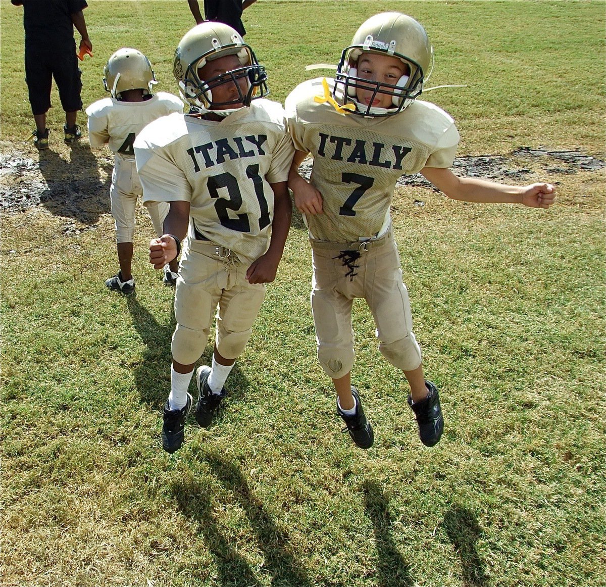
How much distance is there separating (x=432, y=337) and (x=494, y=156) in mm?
3929

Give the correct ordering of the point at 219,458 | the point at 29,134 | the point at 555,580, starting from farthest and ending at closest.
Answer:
the point at 29,134
the point at 219,458
the point at 555,580

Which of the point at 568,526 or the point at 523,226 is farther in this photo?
the point at 523,226

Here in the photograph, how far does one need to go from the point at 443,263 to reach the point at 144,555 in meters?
3.16

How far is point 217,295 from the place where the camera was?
8.98 feet

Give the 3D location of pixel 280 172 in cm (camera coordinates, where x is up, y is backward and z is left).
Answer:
(56, -261, 11)

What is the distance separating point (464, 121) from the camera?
26.0 feet

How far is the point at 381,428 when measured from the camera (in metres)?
3.07

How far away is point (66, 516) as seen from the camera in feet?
8.32

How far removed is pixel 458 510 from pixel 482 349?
4.16ft

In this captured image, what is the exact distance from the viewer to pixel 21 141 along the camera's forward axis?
6.71m

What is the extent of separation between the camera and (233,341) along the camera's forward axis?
9.38ft

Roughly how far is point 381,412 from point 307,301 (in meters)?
1.23

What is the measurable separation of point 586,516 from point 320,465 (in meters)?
1.25

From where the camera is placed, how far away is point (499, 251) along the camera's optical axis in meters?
4.77

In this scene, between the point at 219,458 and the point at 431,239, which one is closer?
the point at 219,458

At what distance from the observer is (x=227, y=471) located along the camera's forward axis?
2.81 meters

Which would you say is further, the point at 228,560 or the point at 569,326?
the point at 569,326

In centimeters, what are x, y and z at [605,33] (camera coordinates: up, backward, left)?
(586, -1265, -682)

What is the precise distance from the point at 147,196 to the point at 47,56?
517cm

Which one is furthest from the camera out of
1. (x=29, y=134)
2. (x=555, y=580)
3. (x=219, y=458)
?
(x=29, y=134)

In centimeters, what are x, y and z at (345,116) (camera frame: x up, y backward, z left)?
(77, -245, -18)

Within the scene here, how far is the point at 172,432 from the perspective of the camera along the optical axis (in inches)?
110
